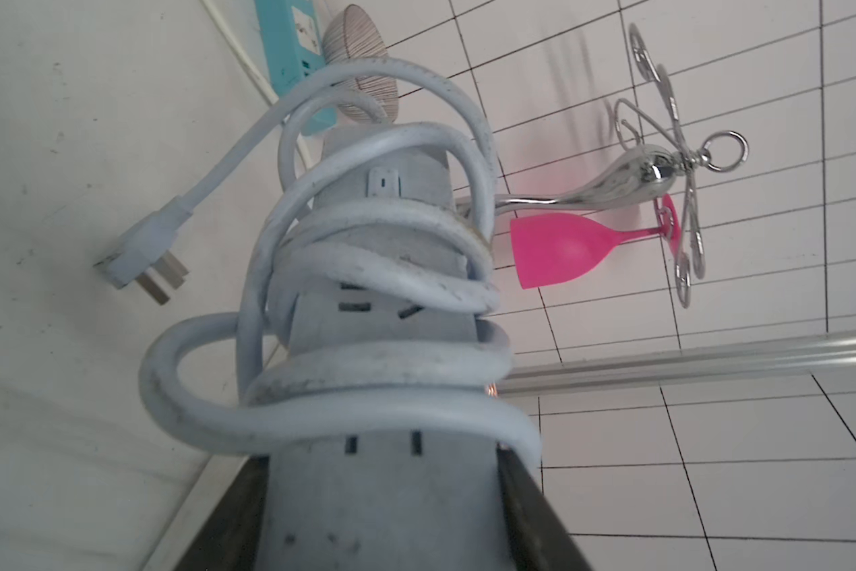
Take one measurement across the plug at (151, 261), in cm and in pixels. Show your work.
Real span ≈ 4.1 cm
Edges: (122, 235), (179, 287)
Span in the image = sqrt((179 - 122)^2 + (287 - 235)^2) = 77 px
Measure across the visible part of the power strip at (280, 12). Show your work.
Real span ≈ 5.1 cm
Edges: (257, 17), (312, 6)
Span in the image = sqrt((312 - 257)^2 + (17 - 6)^2) = 56 px
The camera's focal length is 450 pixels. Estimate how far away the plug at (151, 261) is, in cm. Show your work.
Depth = focal length * real span / span in the image = 450 * 4.1 / 77 = 24.0 cm
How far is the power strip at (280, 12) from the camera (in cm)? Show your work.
Depth = focal length * real span / span in the image = 450 * 5.1 / 56 = 41.0 cm
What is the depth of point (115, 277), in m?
0.228
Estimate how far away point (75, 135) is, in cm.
22.7
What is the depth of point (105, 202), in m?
0.233
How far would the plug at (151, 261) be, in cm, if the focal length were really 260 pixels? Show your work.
Depth = focal length * real span / span in the image = 260 * 4.1 / 77 = 13.8 cm
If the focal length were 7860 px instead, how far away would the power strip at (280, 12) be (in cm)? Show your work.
Depth = focal length * real span / span in the image = 7860 * 5.1 / 56 = 715.8 cm
